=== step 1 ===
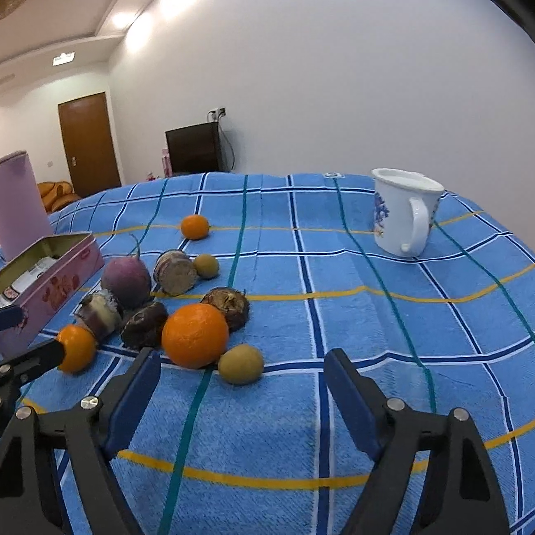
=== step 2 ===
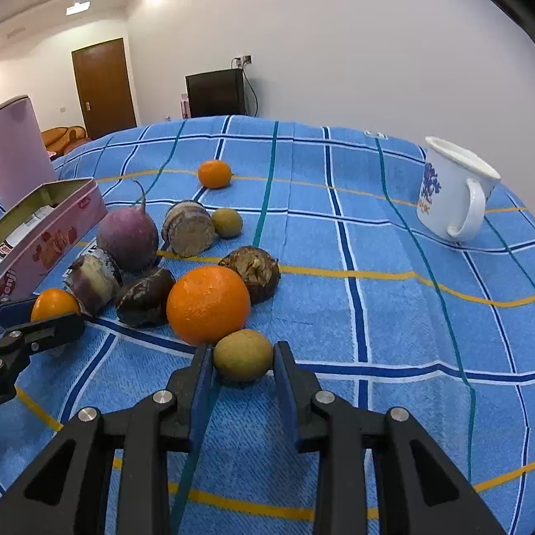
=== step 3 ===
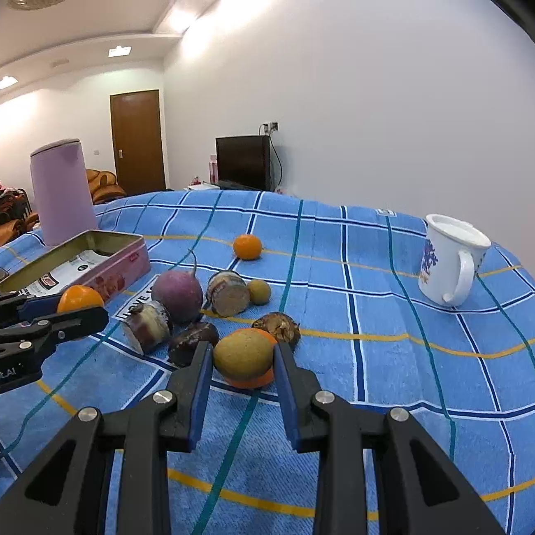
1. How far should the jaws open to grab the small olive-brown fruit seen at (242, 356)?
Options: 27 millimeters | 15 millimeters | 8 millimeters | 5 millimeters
27 millimeters
